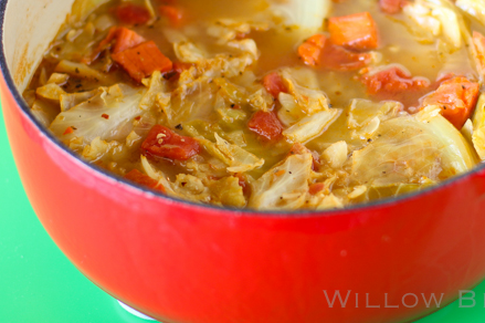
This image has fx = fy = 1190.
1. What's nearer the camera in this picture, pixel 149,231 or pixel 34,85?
Pixel 149,231.
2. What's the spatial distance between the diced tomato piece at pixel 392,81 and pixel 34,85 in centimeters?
16.9cm.
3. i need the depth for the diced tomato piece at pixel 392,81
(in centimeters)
56.5cm.
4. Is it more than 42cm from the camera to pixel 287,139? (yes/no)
Yes.
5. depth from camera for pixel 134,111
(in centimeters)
53.9cm.
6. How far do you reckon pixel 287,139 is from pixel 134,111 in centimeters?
7.1cm.
